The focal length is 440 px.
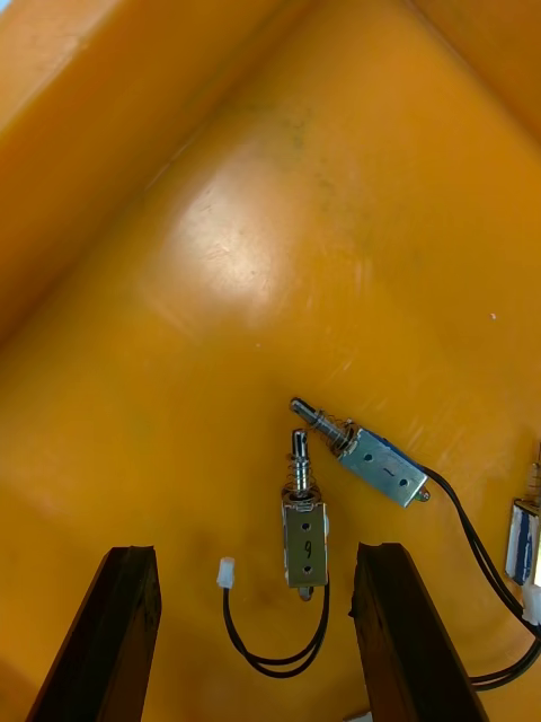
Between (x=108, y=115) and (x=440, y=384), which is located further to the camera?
(x=440, y=384)

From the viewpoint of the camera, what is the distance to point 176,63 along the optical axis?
112mm

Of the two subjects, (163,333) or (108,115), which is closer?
(108,115)

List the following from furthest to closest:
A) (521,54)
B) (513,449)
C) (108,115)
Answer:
(513,449) → (521,54) → (108,115)

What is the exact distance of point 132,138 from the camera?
12.2cm

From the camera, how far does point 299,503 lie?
14.7 centimetres

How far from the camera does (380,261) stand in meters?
0.156

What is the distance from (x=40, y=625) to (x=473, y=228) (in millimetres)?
213

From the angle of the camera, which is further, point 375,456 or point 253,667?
point 253,667

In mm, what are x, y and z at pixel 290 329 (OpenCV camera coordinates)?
(11, -7, 156)

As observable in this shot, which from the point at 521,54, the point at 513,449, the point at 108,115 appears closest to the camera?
the point at 108,115

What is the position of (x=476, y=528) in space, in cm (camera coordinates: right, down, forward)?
(8.1, 6.7, 16.5)

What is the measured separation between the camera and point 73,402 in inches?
6.08

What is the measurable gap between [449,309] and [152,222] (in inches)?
4.29

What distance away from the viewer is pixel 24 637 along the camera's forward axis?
0.160 m

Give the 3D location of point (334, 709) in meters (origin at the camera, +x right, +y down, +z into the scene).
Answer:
(0.029, 0.138, 0.169)

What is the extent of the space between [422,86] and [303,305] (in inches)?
3.42

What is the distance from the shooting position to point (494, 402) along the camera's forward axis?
162 millimetres

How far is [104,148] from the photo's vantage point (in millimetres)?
114

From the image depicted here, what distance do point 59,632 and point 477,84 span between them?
0.247m

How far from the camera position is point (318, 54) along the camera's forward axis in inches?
5.92

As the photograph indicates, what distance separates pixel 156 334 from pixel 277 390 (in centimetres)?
4.7
